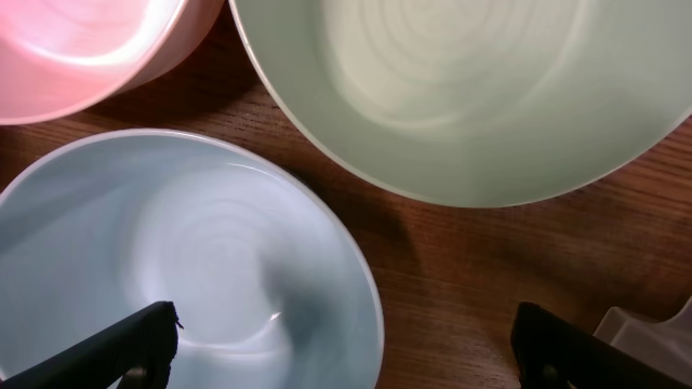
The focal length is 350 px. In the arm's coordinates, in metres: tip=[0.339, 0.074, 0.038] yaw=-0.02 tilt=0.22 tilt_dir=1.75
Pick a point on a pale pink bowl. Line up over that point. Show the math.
Pale pink bowl: pixel (84, 48)
Where the gripper would land: (346, 282)
Error right in the picture ≈ -0.098 m
Error up in the picture ≈ 0.076 m
Picture right, in the arm's axes = (cos(yaw), sin(yaw)) = (cos(-0.02), sin(-0.02)) = (1.000, -0.020)
Picture up, in the arm's axes = (-sin(yaw), cos(yaw)) = (0.020, 1.000)
Move = error right * picture right + error up * picture up = -0.098 * (1.000, -0.020) + 0.076 * (0.020, 1.000) = (-0.096, 0.078) m
New position = tip + move = (0.339, 0.074) + (-0.096, 0.078) = (0.243, 0.152) m
Length of the move = sqrt((-0.096)^2 + 0.078^2) = 0.124 m
Already lined up (within 0.02 m)? 0.124 >= 0.02, so no
